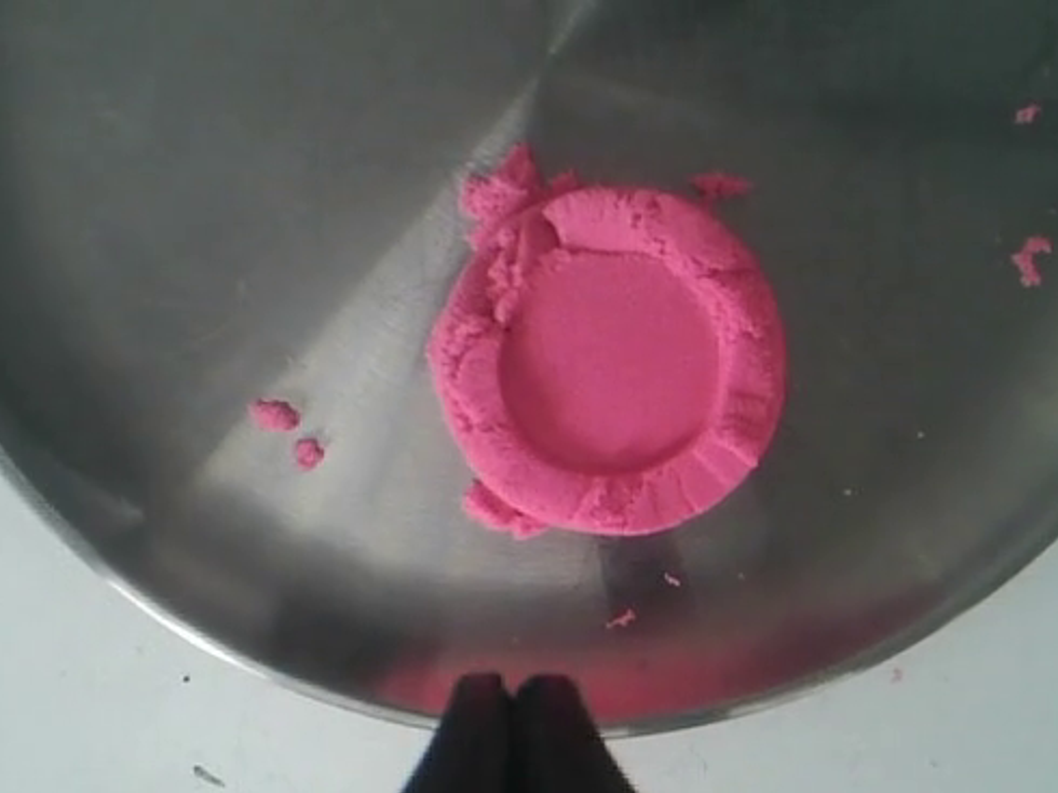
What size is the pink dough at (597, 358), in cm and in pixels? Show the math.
Real span ≈ 6.2 cm
Edges: (436, 323), (782, 399)
Apparent span = √((782 − 436)² + (399 − 323)²) = 354 px
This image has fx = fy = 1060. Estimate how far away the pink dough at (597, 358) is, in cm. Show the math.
Depth = focal length × real span / apparent span = 1060 × 6.2 / 354 = 18.6 cm
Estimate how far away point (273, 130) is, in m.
0.21
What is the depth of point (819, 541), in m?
0.21
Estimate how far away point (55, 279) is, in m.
0.21
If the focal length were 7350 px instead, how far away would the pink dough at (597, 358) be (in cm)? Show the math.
Depth = focal length × real span / apparent span = 7350 × 6.2 / 354 = 128.7 cm
